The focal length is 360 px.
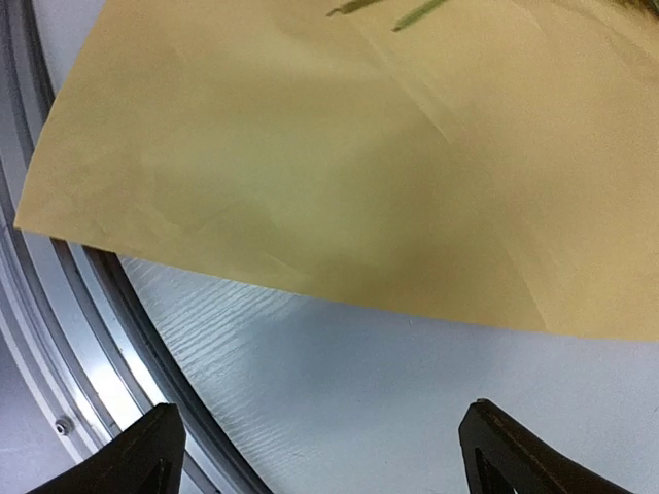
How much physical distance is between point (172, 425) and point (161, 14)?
0.737ft

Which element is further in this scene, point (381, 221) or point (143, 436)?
point (381, 221)

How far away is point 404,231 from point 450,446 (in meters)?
0.13

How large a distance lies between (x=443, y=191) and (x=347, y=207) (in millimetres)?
52

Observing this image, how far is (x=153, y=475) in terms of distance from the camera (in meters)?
0.08

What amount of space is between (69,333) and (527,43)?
1.088 ft

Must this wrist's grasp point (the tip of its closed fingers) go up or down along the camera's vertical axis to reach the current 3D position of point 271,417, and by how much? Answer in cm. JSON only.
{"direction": "down", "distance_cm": 3.8}

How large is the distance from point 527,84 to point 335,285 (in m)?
0.17

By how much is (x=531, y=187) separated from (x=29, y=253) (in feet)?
0.97

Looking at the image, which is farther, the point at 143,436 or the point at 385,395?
the point at 385,395

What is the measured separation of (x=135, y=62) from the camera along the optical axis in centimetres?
17.4

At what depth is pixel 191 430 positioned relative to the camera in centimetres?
16.2

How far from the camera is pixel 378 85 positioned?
7.01 inches

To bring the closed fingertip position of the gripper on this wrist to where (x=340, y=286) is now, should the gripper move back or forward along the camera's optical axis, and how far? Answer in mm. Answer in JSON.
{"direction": "forward", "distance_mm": 81}

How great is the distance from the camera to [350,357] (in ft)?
0.57

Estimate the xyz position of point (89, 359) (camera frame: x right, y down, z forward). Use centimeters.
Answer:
(-12.5, 6.0, 15.6)

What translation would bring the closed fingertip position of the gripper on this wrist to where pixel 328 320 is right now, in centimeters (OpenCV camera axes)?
(0.1, -1.5, 8.0)

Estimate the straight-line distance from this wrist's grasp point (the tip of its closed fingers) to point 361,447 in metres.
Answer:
0.10

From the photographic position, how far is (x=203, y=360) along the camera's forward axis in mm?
171

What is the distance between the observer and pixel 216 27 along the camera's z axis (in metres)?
0.18

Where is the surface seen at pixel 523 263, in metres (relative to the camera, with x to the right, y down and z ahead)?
(0.114, 0.009, 0.178)

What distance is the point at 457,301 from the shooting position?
176 millimetres

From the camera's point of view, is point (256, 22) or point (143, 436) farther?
point (256, 22)

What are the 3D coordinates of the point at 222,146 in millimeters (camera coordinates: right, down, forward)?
(-51, -52, 174)

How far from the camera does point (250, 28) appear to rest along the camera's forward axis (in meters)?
0.18
